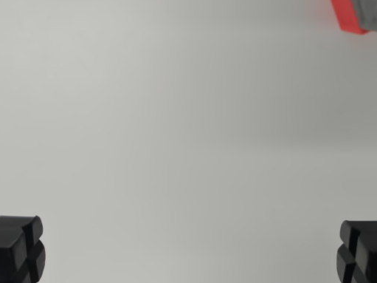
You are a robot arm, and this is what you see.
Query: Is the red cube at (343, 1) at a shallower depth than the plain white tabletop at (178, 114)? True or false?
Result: true
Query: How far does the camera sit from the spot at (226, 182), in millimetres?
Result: 459
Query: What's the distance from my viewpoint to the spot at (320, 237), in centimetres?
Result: 48.3
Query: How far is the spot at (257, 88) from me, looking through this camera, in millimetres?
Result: 416
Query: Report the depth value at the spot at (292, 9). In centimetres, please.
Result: 38.4
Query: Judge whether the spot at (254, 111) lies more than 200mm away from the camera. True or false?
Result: true
